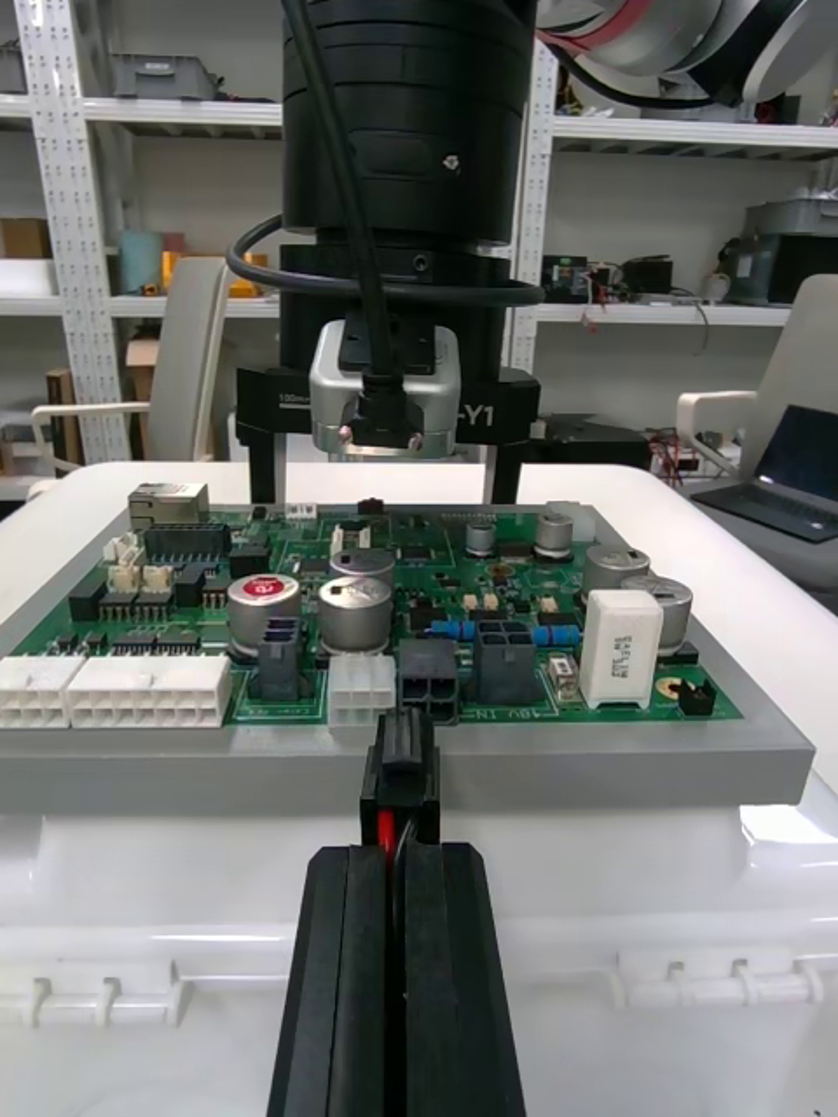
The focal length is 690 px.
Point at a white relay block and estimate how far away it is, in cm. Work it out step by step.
Position in the image: (620, 646)
Edges: (614, 705), (627, 590)
Span in the image = √((627 - 614)² + (705 - 590)²) = 116 px
Physical span ≈ 2.5 cm
Distance = focal length · physical span / span in the image = 690 · 2.5 / 116 = 14.9 cm
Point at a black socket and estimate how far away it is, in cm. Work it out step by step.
Position in the image: (428, 681)
Edges: (398, 680), (458, 680)
Span in the image = 458 - 398 = 60 px
Physical span ≈ 1.3 cm
Distance = focal length · physical span / span in the image = 690 · 1.3 / 60 = 14.9 cm
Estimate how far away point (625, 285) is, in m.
2.69
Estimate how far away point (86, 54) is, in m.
2.09
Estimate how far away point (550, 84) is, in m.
2.14
